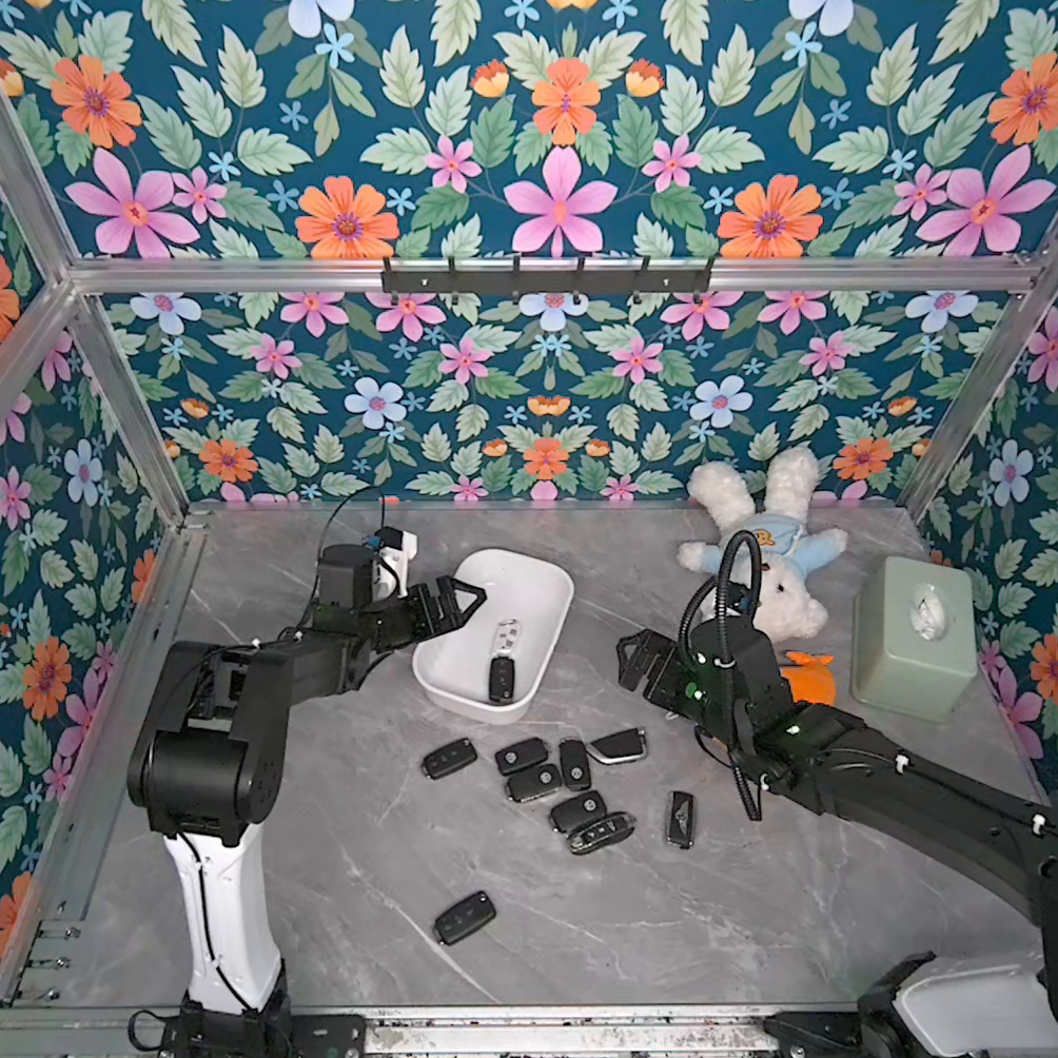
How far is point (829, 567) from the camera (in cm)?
104.2
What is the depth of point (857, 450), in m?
1.186
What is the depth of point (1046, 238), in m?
0.921
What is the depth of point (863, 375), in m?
1.081
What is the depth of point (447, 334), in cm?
103.5
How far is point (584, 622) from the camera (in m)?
1.091
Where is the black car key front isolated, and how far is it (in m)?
(470, 915), 0.827 m
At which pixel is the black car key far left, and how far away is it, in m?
(438, 762), 0.941 m
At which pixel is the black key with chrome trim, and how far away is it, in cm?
(599, 836), 87.5 cm
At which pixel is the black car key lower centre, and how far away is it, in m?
(572, 812), 0.905 m
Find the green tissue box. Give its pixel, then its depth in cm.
(915, 639), 96.2 cm
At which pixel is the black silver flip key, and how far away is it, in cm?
(613, 748), 95.8 cm
